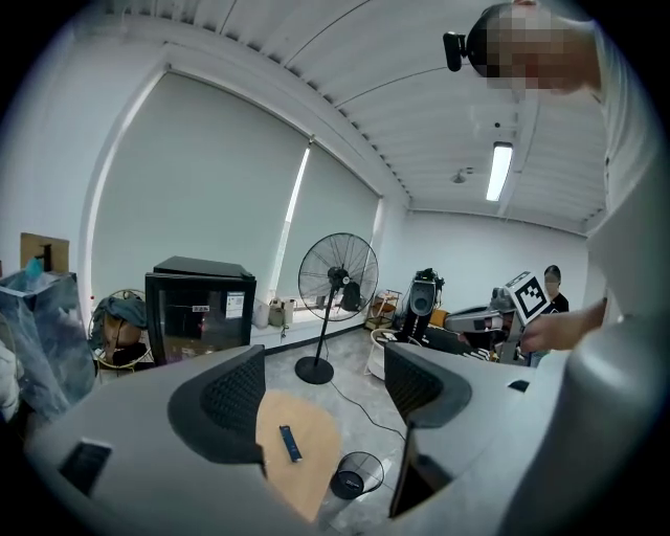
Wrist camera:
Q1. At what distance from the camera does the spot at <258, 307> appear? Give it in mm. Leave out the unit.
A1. 1423

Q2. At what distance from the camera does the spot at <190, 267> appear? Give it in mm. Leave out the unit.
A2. 484

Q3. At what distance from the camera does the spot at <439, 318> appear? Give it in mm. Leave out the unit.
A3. 2609

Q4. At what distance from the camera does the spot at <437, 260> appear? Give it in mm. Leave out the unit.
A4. 2819

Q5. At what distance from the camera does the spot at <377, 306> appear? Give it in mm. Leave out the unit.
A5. 2840

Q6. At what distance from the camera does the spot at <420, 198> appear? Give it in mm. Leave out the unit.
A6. 2999

